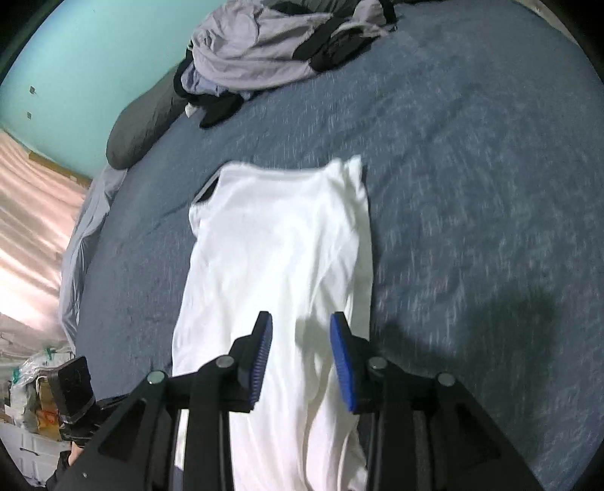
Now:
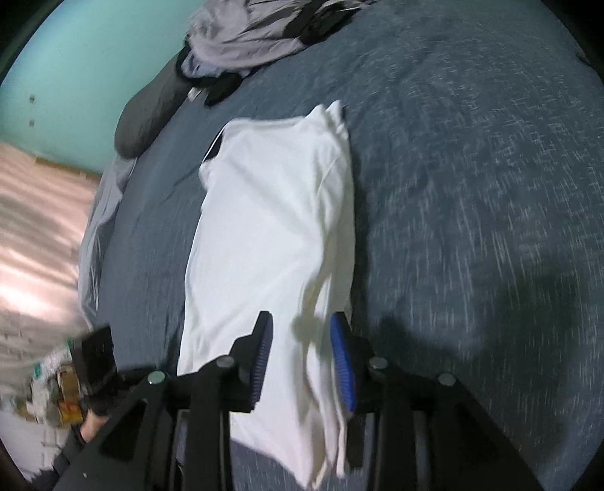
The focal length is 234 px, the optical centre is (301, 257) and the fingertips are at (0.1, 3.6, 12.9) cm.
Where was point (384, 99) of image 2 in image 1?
[413, 163]
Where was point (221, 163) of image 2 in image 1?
[214, 212]
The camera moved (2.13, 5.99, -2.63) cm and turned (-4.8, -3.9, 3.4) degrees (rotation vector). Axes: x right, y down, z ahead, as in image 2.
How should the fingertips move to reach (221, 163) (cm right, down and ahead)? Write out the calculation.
Match in image 1: (214, 212)
Lens distortion: too large to triangulate
Depth by eye ≈ 27.0 cm
Right of the camera ≈ -10.4 cm
Down from the camera ≈ -12.1 cm
Offset = (right, down, depth) − fingertips = (-10.4, -12.1, 27.0) − (0.1, 3.6, 12.9) = (-10.5, -15.7, 14.1) cm
Between the fingers? no
